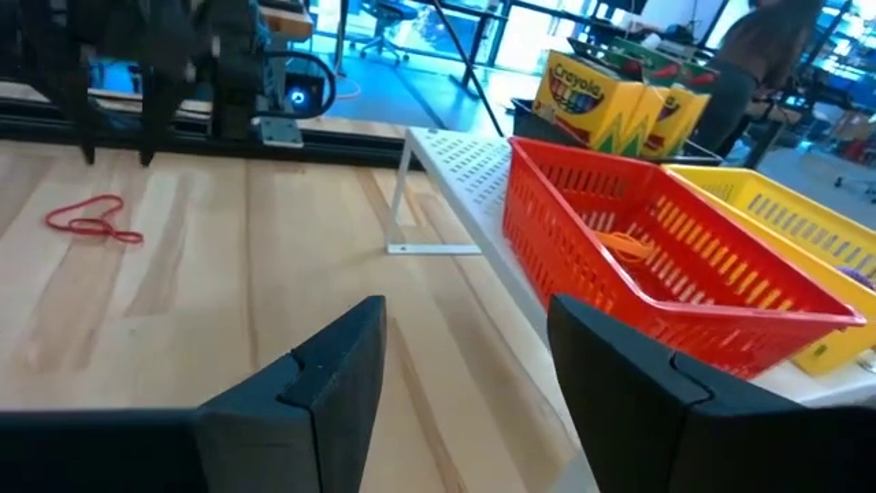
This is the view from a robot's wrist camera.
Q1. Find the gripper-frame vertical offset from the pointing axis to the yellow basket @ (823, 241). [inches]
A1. 1.9 in down

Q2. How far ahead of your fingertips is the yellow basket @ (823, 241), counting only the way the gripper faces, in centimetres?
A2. 18.8 cm

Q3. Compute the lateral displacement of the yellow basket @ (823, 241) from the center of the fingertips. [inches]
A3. 10.0 in right

